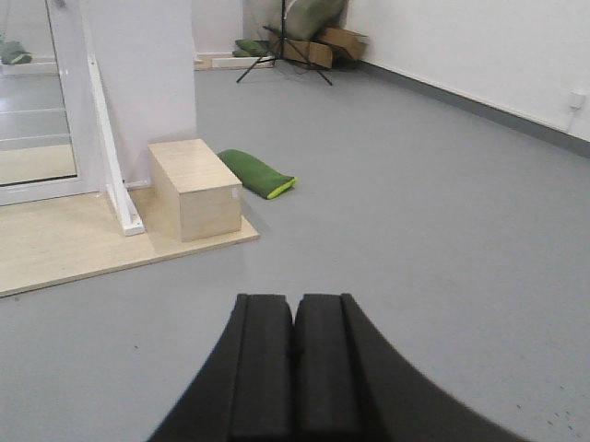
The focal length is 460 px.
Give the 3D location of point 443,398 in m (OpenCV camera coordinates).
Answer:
(0.030, 0.039, 0.093)

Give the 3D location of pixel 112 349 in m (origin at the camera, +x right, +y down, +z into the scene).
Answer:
(-0.489, 0.396, 1.249)

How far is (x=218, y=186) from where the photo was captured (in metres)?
1.66

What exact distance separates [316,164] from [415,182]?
526mm

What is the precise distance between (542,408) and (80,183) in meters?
1.82

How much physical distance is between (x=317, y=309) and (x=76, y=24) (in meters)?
1.87

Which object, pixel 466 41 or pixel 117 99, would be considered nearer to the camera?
pixel 117 99

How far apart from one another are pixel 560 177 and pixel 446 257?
121.7cm

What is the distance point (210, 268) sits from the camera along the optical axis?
1594 mm

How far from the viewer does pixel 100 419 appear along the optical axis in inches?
42.05

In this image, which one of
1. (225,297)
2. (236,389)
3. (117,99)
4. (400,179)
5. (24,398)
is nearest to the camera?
(236,389)

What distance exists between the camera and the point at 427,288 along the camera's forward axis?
5.220ft

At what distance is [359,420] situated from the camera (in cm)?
9.3

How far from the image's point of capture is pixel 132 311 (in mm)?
1381

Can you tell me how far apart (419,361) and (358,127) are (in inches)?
78.96

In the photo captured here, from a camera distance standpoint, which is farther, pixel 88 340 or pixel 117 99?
pixel 117 99

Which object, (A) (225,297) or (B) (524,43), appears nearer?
(A) (225,297)

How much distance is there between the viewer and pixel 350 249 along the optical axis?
177.2cm

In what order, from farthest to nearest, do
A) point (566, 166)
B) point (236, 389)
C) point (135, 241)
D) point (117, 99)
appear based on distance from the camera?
point (566, 166)
point (117, 99)
point (135, 241)
point (236, 389)

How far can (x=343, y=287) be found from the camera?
153.9 cm

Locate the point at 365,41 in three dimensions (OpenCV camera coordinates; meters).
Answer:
(0.693, -1.558, 4.389)

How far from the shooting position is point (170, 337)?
4.266 feet

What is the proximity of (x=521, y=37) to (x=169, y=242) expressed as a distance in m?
2.71
